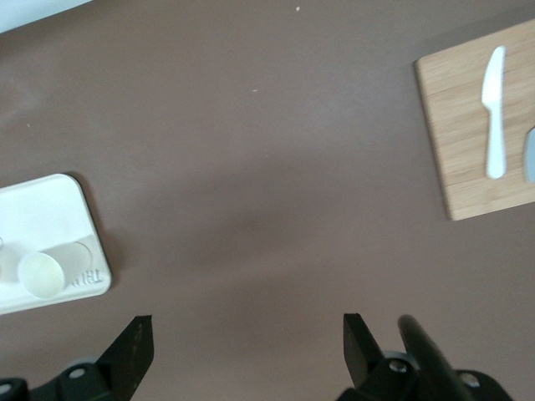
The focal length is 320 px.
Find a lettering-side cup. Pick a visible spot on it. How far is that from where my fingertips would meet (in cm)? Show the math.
Where the fingertips would meet: pixel (247, 319), depth ≈ 16.4 cm
Lettering-side cup: pixel (42, 274), depth ≈ 49.3 cm
Forward = object depth − fingertip depth = 49.3 − 16.4 = 32.9 cm
Right of the fingertips ≈ -33.9 cm
Down from the fingertips ≈ 5.2 cm
Straight-line distance = √(forward² + right² + down²) = √(32.9² + (-33.9)² + 5.2²) = 47.5 cm
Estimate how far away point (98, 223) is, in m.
0.55
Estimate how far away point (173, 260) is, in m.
0.55
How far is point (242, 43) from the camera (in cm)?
47.1
